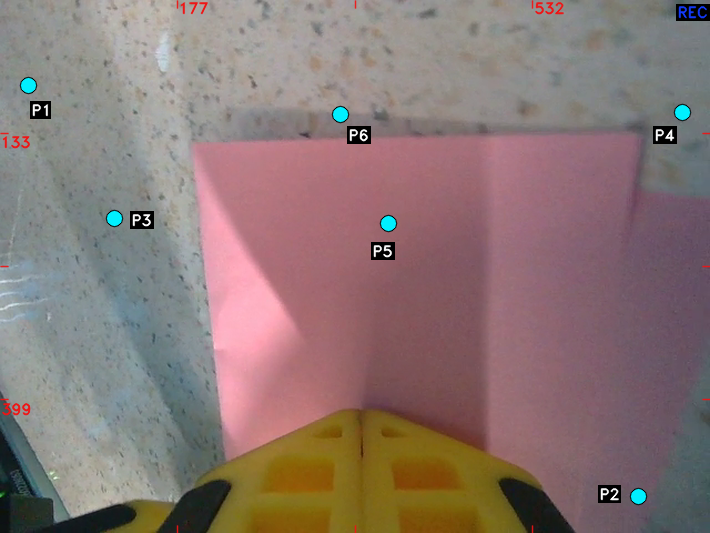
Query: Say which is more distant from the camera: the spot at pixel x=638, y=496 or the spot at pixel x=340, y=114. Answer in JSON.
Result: {"answer": "spot at pixel x=340, y=114"}
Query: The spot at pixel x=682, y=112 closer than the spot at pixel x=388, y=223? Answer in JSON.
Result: {"answer": true}
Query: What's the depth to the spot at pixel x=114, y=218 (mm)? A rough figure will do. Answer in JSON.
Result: {"answer_mm": 164}
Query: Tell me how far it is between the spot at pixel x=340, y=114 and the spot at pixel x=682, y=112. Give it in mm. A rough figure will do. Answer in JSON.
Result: {"answer_mm": 56}
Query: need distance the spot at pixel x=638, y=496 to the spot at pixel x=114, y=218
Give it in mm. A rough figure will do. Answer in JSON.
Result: {"answer_mm": 175}
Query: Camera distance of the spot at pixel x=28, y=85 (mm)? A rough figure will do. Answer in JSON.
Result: {"answer_mm": 204}
